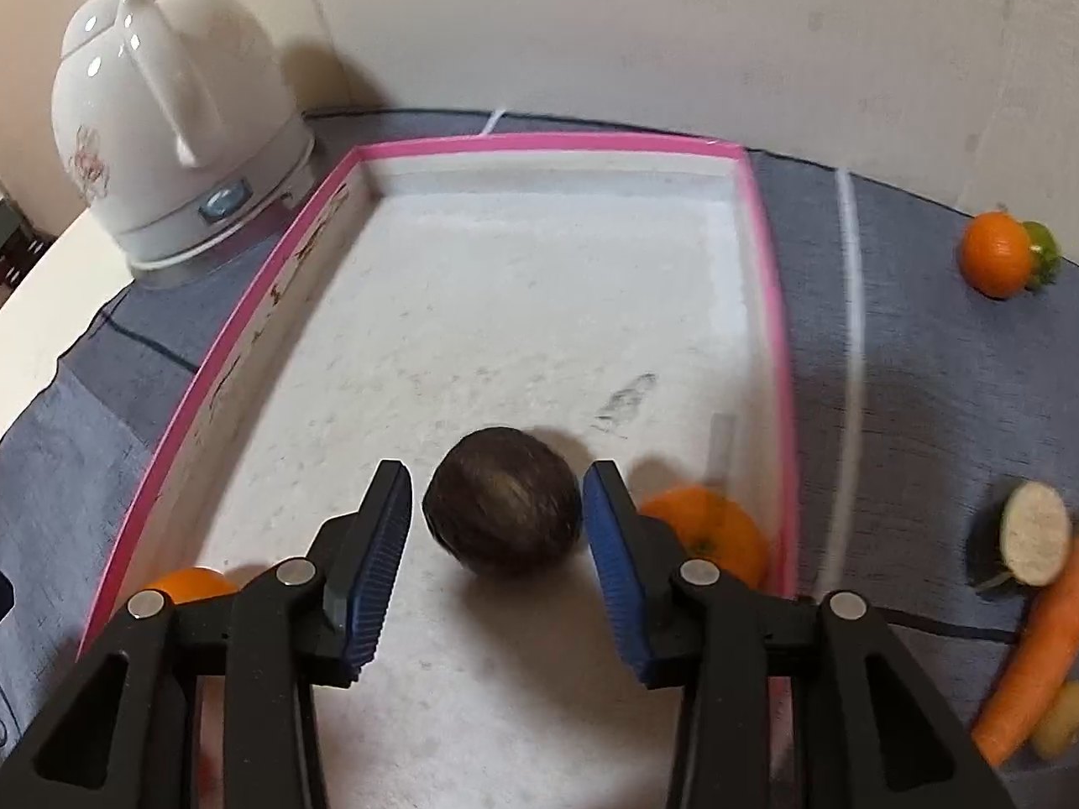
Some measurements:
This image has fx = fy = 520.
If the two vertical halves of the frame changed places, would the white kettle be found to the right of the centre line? Yes.
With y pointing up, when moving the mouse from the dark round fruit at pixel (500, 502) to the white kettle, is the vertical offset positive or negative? Positive.
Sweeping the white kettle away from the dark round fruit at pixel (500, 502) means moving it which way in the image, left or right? Left.
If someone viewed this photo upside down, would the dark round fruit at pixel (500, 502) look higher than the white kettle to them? Yes.
